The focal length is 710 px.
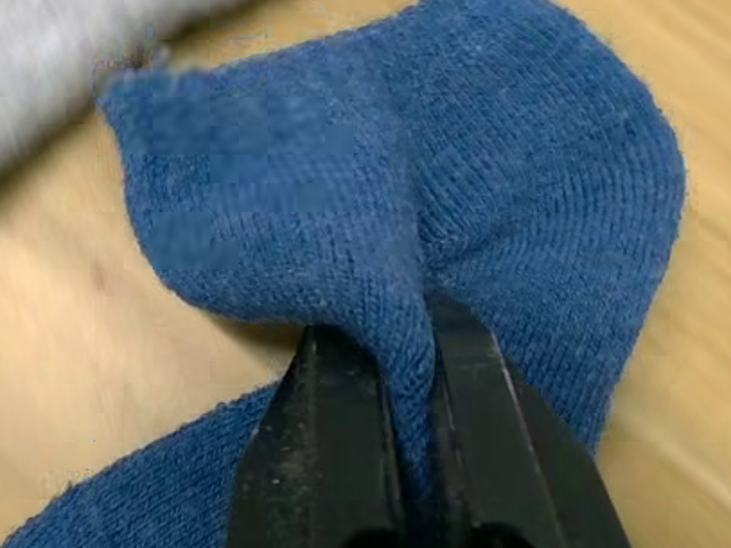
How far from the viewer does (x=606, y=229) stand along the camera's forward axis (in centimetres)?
10.5

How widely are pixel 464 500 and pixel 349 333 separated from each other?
0.93 inches

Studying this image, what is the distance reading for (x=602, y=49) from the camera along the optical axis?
11.3cm

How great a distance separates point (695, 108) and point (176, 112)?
0.324ft

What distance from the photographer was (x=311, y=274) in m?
0.081

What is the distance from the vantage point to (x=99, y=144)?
116mm

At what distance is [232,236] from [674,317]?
0.078 m

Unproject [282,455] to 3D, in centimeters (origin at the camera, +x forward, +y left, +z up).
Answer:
(6.8, 0.8, -1.7)

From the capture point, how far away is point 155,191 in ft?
0.323

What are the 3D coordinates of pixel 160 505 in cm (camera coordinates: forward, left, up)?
(8.7, 2.5, -2.9)

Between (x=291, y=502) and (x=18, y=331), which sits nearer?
(x=291, y=502)

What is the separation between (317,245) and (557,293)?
0.037m

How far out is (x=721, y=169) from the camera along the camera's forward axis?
0.133 meters

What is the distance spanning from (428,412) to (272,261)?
2.6cm

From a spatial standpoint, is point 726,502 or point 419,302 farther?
point 726,502

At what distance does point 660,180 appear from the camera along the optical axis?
107 mm

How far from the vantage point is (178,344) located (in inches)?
4.34

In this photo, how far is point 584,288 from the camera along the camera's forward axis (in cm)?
10.1

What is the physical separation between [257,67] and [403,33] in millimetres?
27

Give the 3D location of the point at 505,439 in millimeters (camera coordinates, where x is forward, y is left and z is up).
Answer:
(67, -13, -15)

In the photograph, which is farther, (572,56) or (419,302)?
(572,56)
